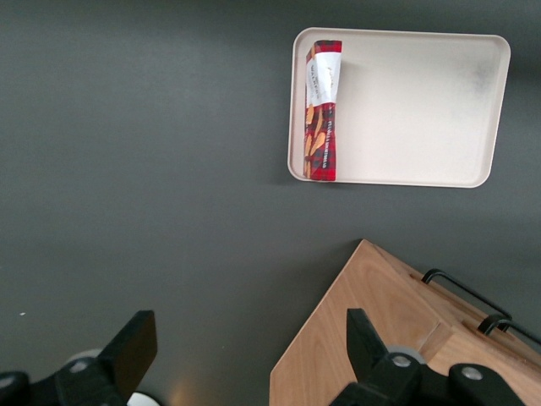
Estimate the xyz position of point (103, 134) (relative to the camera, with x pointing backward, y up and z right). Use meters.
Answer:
(-0.615, 0.137, -0.320)

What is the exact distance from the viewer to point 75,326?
0.699 metres

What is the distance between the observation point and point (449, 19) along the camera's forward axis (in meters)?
0.560

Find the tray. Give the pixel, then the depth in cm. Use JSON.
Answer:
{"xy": [423, 110], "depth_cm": 59.1}

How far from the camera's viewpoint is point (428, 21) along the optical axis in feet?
1.842

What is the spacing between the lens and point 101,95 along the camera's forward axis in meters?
0.600

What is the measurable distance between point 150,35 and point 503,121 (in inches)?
25.71

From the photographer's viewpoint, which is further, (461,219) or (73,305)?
(73,305)

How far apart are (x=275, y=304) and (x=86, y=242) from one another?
40.3 centimetres

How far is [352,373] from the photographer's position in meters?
0.429

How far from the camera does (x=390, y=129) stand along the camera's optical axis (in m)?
0.599

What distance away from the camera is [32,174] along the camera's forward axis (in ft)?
2.079

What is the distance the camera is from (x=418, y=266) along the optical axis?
0.652 metres

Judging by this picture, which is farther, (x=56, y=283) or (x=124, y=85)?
(x=56, y=283)

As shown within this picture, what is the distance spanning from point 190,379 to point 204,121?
55.2 centimetres

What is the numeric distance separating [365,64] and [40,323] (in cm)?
83.9

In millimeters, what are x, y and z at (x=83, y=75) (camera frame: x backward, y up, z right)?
(-594, 240, -346)

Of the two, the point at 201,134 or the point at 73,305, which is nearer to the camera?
the point at 201,134
